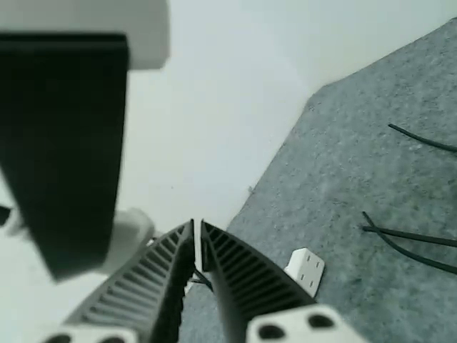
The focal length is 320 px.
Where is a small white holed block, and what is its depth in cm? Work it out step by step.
Pixel: (305, 267)
Endpoints: (291, 254), (320, 281)
Apparent size = sqrt((320 - 291)^2 + (281 - 254)^2) = 40 px
Actual size: about 3.9 cm
Depth = focal length * actual size / apparent size = 320 * 3.9 / 40 = 31.2 cm
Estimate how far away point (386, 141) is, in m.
0.423
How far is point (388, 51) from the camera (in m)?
0.609
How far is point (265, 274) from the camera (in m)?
0.094
